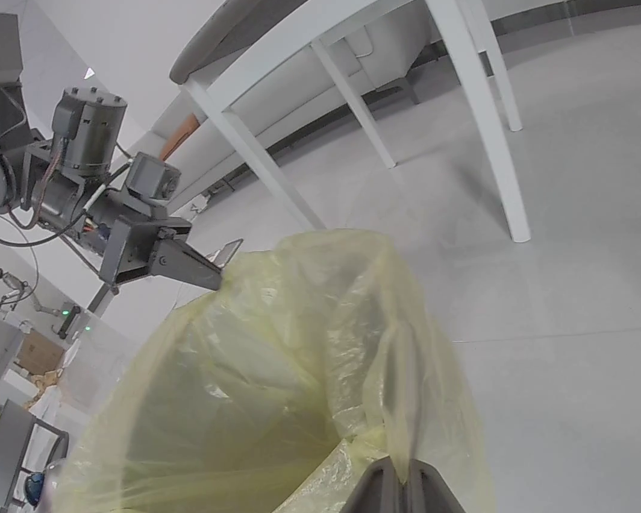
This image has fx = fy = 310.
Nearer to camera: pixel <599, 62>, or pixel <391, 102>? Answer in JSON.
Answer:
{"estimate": "pixel <599, 62>"}
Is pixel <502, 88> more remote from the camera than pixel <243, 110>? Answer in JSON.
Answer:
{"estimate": false}
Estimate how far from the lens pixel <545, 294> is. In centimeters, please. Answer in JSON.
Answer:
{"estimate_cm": 31.1}
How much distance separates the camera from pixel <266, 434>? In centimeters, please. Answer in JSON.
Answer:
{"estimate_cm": 22.6}
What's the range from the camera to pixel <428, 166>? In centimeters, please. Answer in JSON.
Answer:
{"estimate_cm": 71.1}
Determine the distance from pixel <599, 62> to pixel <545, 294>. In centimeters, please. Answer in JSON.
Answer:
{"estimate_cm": 87.6}
